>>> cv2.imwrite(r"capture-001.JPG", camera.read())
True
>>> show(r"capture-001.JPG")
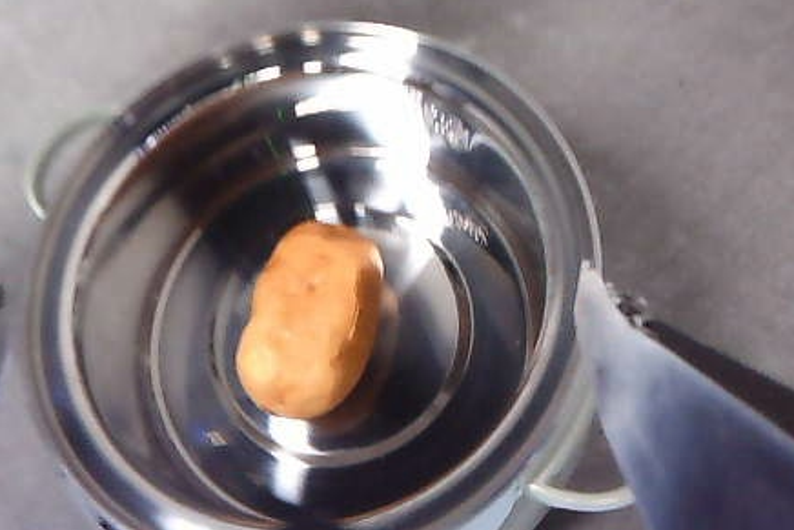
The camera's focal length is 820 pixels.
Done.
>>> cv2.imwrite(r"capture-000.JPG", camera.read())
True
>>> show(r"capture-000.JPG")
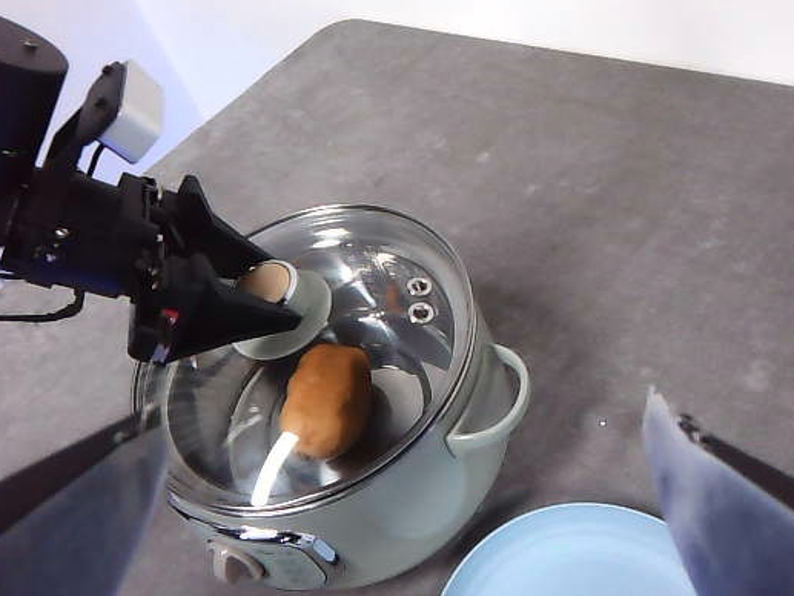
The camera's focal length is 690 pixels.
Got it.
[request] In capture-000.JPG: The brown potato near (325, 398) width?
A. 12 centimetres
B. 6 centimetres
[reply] B.
